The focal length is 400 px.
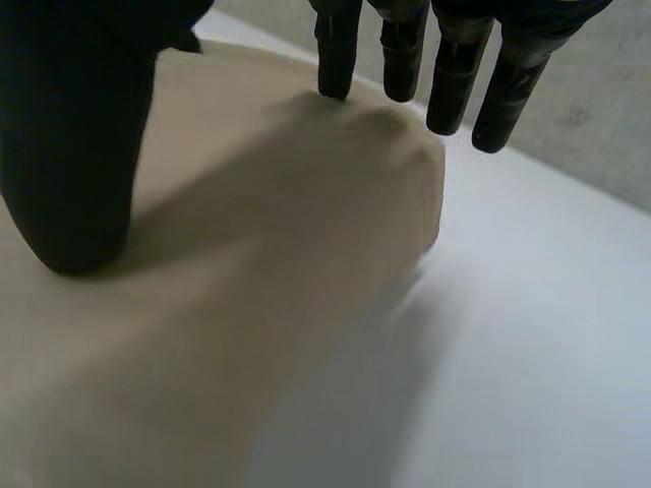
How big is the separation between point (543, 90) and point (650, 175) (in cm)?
17.3

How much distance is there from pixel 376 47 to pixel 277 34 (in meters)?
0.217

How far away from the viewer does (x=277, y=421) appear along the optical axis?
289 millimetres

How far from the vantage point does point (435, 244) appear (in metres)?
0.435

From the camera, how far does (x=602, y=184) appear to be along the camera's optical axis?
0.542 m

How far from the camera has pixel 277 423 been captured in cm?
28.9

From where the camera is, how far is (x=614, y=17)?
1.569 ft

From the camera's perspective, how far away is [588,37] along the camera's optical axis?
19.61 inches

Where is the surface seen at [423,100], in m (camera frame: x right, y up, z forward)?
(0.165, 0.228, 0.648)

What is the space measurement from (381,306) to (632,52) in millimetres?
443

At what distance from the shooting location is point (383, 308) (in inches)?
14.58

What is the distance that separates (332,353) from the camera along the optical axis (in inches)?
13.05

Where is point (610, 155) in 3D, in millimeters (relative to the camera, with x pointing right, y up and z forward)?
(382, 113, 525)

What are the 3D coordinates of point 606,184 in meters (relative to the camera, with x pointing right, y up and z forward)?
(0.387, 0.076, 0.539)

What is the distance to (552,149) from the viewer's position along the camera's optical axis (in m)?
0.562

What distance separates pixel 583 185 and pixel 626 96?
11.9 cm
